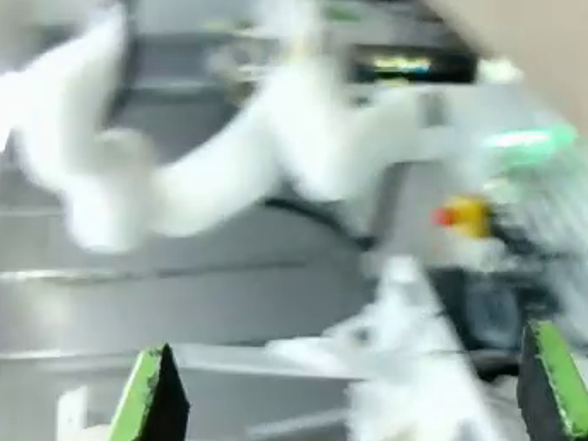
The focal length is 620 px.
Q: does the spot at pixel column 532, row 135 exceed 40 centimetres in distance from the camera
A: yes
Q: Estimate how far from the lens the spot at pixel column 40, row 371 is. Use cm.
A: 392.0 centimetres
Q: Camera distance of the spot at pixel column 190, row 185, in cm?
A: 102.9 centimetres
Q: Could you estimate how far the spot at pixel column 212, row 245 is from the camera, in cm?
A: 482.2 centimetres
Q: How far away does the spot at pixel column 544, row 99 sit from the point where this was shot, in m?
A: 0.679 metres
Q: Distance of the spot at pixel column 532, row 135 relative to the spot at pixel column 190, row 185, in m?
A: 0.558 metres
